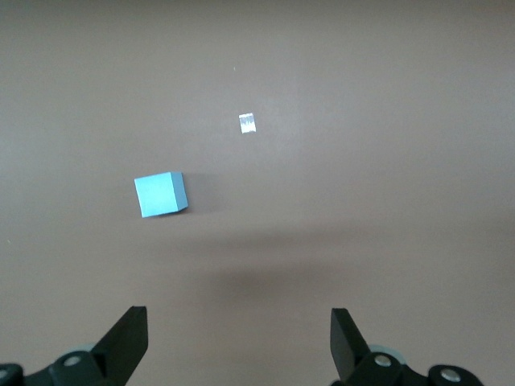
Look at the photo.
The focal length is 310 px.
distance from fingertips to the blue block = 14.3 inches.
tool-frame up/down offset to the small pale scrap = 6.1 inches up.
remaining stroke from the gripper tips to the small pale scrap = 15.1 inches.
